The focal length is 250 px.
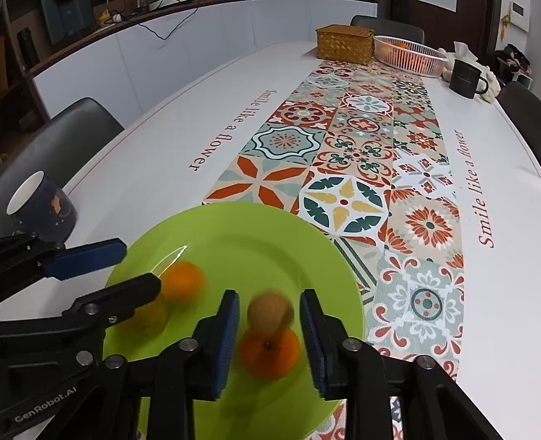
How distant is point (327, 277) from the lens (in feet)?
0.619

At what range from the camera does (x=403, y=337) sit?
16.6cm

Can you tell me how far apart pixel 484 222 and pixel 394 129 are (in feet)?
0.675

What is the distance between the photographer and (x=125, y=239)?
0.254 metres

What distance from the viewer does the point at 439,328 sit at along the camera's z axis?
165mm

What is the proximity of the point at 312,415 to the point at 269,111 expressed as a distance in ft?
1.394

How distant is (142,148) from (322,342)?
414mm

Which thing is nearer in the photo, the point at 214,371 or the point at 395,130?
the point at 214,371

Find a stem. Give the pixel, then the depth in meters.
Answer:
(267, 344), 0.138 meters

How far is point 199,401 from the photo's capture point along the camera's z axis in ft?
0.468

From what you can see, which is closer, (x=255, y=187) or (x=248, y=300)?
(x=248, y=300)

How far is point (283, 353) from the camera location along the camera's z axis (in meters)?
0.138

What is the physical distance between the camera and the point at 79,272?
12.2 centimetres

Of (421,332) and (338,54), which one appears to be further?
(338,54)

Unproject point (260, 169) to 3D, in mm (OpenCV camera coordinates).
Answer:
(-12, -62, 306)

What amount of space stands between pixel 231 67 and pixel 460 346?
775mm

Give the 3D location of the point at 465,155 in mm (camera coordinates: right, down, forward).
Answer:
(315, -109, 311)

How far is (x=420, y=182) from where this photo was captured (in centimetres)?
27.5

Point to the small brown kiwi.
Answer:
[270,312]
